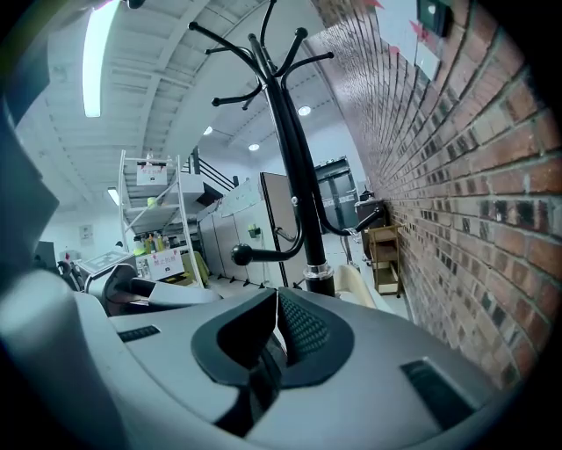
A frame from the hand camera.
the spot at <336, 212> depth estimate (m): 4.74
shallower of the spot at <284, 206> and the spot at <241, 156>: spot at <284, 206>
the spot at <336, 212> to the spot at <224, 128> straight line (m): 5.25
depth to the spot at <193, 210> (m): 3.77
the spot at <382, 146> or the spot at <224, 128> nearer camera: spot at <382, 146>
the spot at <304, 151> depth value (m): 0.20
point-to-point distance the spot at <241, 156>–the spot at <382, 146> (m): 5.44
